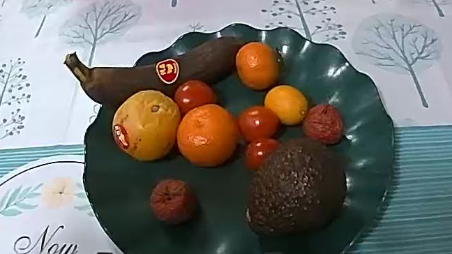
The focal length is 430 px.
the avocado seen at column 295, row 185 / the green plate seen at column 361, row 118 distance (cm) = 10.5
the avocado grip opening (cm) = 6.3
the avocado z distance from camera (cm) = 25.2
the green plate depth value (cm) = 31.3
